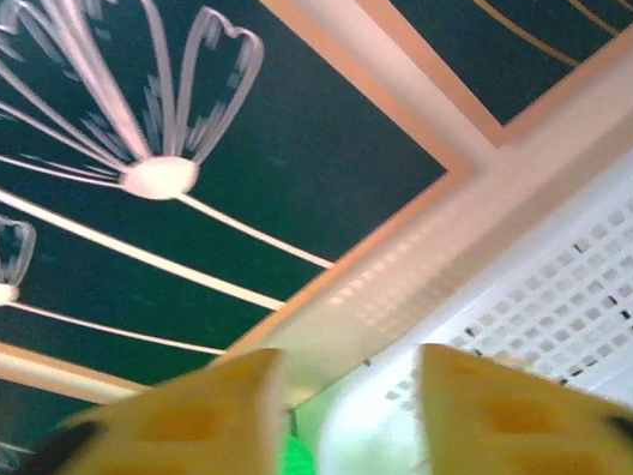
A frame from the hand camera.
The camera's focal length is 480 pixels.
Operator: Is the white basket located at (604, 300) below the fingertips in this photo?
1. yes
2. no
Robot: 2
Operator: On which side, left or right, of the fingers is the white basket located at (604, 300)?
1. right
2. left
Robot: 1
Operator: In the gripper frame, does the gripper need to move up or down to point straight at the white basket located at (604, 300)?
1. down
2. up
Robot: 1
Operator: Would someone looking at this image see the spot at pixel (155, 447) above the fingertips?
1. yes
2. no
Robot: 2
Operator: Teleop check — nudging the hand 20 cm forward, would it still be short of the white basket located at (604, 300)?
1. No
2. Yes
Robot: 1
